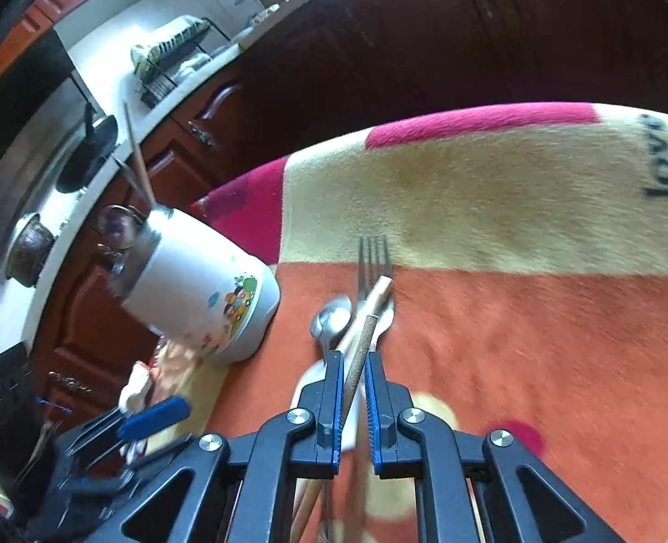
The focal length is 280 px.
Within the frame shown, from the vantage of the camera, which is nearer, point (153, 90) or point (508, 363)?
point (508, 363)

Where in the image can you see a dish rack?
[175,58]

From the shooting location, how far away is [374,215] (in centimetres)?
19.5

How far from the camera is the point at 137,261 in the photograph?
0.159 meters

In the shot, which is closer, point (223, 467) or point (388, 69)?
point (223, 467)

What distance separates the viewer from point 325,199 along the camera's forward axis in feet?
0.737

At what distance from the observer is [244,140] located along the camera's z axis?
873 millimetres

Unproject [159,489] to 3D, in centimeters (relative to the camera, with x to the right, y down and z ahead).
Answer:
(-4.4, 5.2, 4.4)

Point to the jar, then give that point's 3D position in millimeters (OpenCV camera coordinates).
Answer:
(203, 302), at (-94, 21, 189)

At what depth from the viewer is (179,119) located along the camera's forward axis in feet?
2.261

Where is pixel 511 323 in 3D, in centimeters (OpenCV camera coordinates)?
(8.9, 2.5, 12.0)

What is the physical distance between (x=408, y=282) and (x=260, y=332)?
0.124 metres

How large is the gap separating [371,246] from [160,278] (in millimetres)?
148

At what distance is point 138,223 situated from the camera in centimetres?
16.4

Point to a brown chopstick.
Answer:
(361,348)

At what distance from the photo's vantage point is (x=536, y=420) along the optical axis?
0.090m

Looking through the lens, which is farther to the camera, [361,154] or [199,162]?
[199,162]

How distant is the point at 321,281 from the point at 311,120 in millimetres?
1008

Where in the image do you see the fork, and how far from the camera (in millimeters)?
(372, 261), 193 millimeters

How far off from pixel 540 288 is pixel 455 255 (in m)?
0.055

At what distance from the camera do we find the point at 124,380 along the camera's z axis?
630 millimetres
